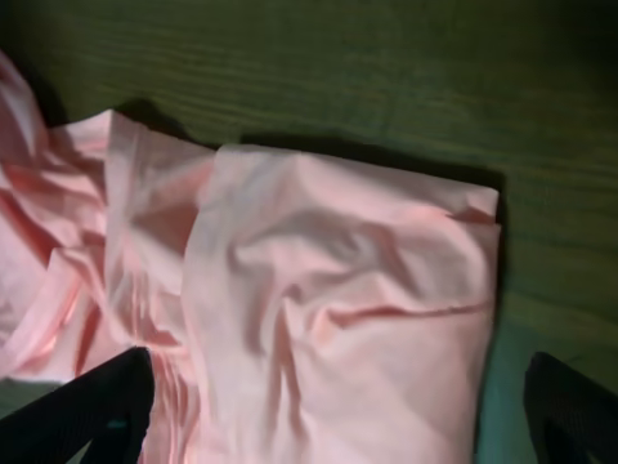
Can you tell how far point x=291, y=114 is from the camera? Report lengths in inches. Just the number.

9.7

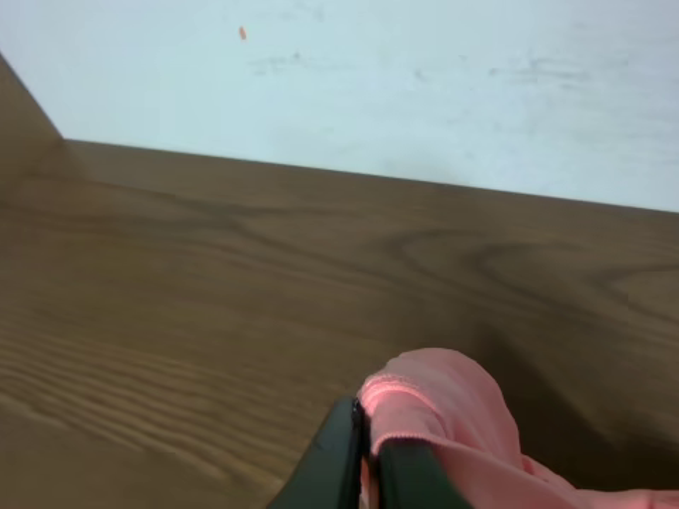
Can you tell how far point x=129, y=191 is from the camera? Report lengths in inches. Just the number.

23.4

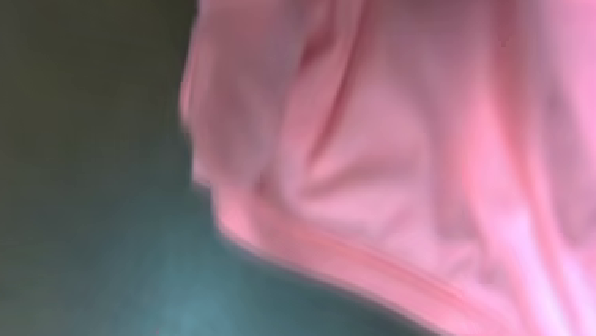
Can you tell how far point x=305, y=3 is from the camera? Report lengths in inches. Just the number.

9.2

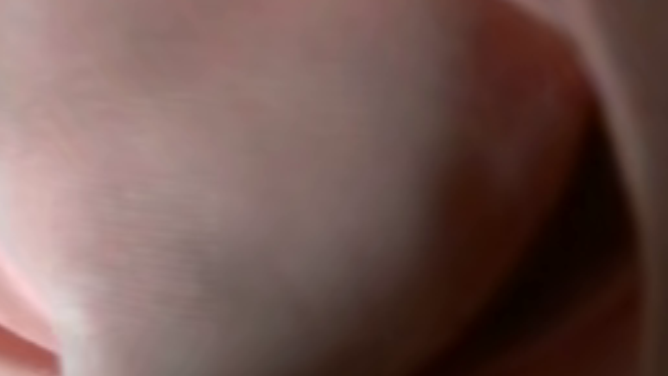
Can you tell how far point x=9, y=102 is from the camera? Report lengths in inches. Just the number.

3.1

